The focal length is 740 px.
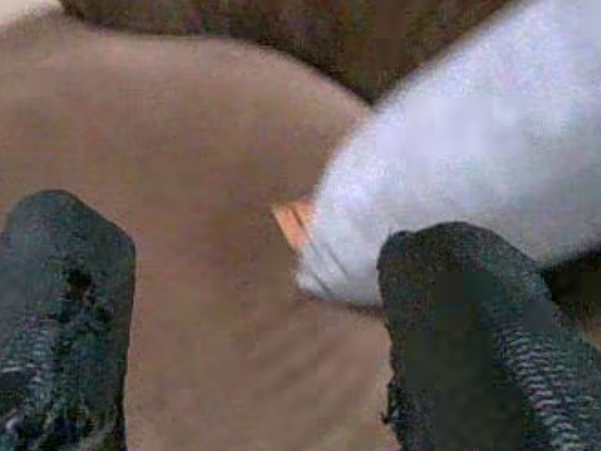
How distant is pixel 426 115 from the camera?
56.2 cm

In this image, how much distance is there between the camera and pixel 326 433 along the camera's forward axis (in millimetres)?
571

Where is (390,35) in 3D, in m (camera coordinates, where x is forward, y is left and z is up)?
(0.819, -0.097, 0.209)

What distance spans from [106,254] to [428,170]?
0.473m

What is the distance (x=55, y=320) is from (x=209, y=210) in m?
0.607

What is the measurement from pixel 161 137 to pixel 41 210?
0.651m

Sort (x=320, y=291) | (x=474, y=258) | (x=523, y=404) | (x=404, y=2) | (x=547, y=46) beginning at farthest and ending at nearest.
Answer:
1. (x=404, y=2)
2. (x=320, y=291)
3. (x=547, y=46)
4. (x=474, y=258)
5. (x=523, y=404)

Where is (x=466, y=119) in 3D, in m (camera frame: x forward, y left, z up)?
(0.516, -0.111, 0.072)

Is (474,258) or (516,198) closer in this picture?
(474,258)

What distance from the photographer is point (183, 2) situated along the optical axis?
2.818ft

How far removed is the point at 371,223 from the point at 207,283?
0.478ft

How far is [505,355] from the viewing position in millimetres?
73

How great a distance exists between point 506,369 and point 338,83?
0.849 metres

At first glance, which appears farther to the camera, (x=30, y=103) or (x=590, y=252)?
(x=30, y=103)

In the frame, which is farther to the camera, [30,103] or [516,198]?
[30,103]

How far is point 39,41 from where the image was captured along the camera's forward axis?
818mm

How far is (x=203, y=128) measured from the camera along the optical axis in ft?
2.487

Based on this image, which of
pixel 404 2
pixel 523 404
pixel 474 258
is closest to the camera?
pixel 523 404

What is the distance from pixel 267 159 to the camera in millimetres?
748

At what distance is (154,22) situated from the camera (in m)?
0.866

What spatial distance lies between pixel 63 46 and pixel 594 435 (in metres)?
0.834

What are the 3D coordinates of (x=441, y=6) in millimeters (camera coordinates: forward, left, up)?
(779, -144, 228)

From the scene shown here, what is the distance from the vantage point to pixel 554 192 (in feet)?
1.550
